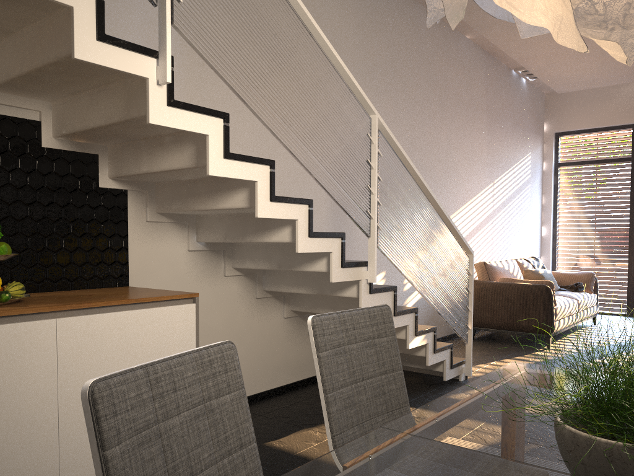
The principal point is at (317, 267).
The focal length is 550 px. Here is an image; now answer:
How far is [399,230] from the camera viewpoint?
3.50 metres

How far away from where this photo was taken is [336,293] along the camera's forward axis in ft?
11.4

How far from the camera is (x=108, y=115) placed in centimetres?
236

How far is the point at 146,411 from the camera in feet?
3.18

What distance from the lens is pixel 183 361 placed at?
1092 millimetres

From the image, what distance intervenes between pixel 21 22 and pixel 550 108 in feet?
27.9

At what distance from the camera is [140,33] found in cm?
307

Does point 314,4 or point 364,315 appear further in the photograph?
point 314,4

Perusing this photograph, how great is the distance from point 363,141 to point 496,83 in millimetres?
4897

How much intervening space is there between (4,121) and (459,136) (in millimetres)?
5031

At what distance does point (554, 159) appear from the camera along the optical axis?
8.94 meters

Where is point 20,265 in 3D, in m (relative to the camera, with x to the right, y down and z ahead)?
(-1.40, -0.01, 2.59)

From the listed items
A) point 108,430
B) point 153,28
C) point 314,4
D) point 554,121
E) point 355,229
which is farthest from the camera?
point 554,121

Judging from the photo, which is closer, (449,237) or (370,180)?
(370,180)

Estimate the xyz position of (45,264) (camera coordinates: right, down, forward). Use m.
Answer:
(-1.33, -0.02, 2.68)

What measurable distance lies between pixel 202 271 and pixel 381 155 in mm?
1325

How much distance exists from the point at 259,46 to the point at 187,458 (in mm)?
1974

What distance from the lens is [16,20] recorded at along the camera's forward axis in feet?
6.87

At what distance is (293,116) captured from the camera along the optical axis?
2.67 metres

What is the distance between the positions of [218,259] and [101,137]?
114cm

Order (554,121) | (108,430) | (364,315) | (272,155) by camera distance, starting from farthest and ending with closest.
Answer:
(554,121) > (272,155) > (364,315) > (108,430)

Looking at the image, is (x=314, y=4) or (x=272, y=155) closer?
(x=272, y=155)

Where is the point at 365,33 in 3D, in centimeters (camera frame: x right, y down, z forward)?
(43, -206, 481)
